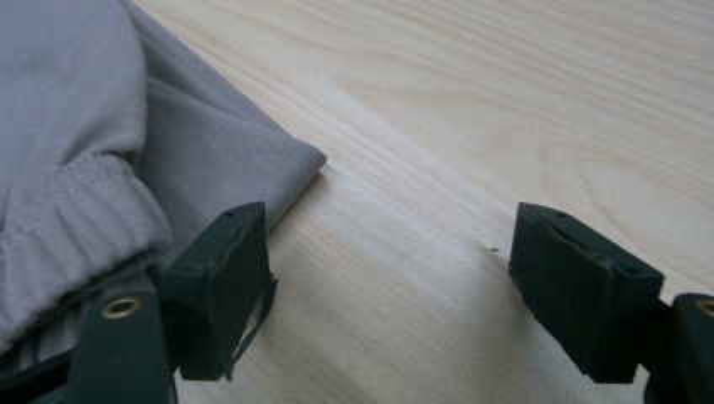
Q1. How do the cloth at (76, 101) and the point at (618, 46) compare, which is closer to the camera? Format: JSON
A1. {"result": "cloth at (76, 101)"}

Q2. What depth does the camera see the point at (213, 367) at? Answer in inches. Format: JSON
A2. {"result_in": 2.6}

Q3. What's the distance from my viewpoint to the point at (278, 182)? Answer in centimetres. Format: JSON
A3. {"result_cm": 10.5}

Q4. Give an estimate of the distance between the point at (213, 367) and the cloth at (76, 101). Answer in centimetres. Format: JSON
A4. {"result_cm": 8.2}

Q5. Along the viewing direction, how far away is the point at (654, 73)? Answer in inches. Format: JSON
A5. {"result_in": 5.9}

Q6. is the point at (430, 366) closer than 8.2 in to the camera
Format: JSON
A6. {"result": true}

